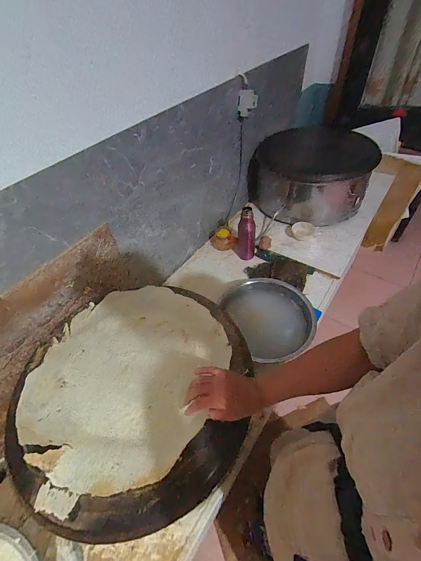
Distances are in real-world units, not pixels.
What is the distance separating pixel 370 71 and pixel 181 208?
1.334m

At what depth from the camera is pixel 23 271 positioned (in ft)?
2.258

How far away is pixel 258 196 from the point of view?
4.533 ft

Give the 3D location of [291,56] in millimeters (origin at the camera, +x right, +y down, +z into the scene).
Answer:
(366, -1012, 1209)

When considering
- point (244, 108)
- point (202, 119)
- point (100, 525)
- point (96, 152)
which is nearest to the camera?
point (100, 525)

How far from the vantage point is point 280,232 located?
1.322 metres

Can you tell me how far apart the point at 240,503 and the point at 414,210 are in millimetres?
1918

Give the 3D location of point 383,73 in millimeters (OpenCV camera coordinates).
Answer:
(991, -1186, 1533)

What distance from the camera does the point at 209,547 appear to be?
3.363ft

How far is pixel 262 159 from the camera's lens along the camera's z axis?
1.216m

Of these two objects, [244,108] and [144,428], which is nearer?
[144,428]

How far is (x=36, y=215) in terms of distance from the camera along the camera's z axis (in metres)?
0.650

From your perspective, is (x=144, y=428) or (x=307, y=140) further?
(x=307, y=140)

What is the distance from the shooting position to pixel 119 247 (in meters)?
0.923

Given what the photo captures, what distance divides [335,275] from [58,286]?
3.367ft

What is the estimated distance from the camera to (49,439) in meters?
0.535

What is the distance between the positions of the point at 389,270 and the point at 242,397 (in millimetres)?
1847

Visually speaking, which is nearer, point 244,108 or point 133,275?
point 133,275

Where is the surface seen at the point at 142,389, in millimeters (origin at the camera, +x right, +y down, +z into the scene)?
(-150, 242, 593)

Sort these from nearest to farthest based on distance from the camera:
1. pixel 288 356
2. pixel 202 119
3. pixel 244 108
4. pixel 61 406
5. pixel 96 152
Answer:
pixel 61 406 → pixel 96 152 → pixel 288 356 → pixel 202 119 → pixel 244 108

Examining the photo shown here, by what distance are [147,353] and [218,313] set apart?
20.9 cm

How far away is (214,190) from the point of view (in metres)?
1.229

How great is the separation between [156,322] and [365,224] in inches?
46.39
